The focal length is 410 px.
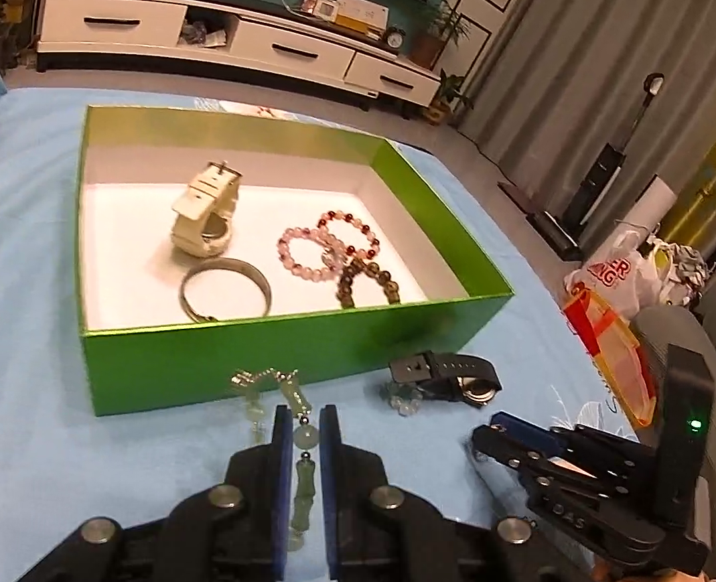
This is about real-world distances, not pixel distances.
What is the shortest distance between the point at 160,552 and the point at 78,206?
0.17 metres

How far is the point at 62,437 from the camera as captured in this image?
5.96 inches

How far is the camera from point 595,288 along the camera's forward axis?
1096mm

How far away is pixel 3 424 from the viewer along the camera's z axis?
0.14 m

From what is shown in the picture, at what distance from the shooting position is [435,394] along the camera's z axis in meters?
0.28

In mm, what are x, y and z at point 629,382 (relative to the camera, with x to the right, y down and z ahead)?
(610, 188, 752)

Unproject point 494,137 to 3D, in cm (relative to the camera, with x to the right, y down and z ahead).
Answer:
(93.0, -101.6, 250.9)

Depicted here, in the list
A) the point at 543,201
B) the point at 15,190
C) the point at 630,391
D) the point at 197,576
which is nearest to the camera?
the point at 197,576

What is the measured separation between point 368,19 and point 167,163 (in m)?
2.13

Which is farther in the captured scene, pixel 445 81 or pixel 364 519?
pixel 445 81

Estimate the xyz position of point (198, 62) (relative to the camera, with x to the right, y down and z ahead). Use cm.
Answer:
(-66.6, -102.6, 151.9)

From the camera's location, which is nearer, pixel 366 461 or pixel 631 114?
pixel 366 461

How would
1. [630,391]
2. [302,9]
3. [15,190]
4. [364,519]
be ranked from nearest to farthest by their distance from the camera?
[364,519]
[15,190]
[630,391]
[302,9]

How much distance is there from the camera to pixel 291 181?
0.38 meters

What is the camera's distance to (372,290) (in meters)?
0.33

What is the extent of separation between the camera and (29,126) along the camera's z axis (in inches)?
11.10

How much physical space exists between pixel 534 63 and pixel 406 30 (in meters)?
0.85

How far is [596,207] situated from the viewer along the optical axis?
6.559ft

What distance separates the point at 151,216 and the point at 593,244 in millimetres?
2316

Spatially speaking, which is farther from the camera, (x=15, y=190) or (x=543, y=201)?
(x=543, y=201)

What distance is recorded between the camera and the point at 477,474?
10.05 inches

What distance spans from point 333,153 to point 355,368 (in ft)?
0.70

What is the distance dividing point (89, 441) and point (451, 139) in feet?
8.72
